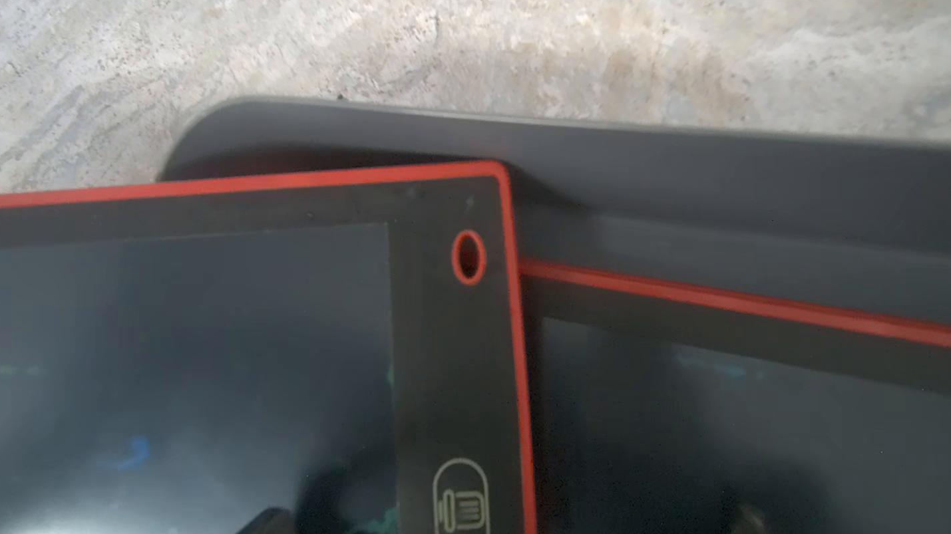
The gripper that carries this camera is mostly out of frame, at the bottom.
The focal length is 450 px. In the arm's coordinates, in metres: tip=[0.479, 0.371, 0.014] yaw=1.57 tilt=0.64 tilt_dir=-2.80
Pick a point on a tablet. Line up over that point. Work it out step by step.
Tablet: at (182, 354)
Where the gripper would land: (518, 533)
Offset right in the picture ≈ -0.075 m
Offset up in the picture ≈ 0.034 m
Picture right, in the arm's axes = (cos(yaw), sin(yaw)) = (cos(1.57), sin(1.57)) = (0.001, 1.000)
Picture up, in the arm's axes = (-sin(yaw), cos(yaw)) = (-1.000, 0.001)
Move = offset right · picture right + offset up · picture up = -0.075 · (0.001, 1.000) + 0.034 · (-1.000, 0.001) = (-0.034, -0.075) m
Target = tip + move = (0.479, 0.371) + (-0.034, -0.075) = (0.445, 0.296) m
Length of the move = √((-0.034)² + (-0.075)²) = 0.082 m
Already lined up (within 0.02 m)? 0.082 ≥ 0.02, so no
